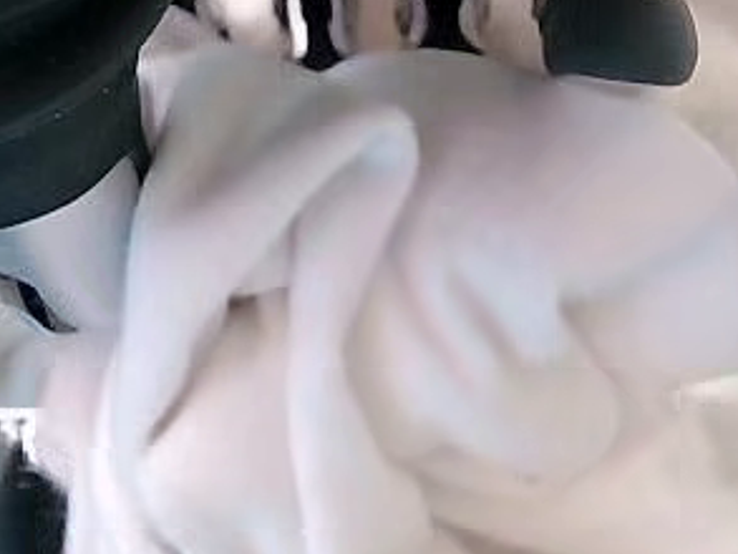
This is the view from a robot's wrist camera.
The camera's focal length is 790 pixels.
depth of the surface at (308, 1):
13.4cm
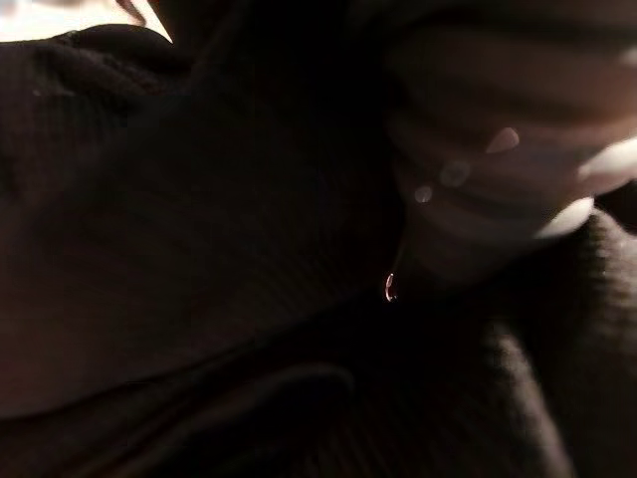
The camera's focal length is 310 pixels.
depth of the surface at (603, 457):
5.7cm
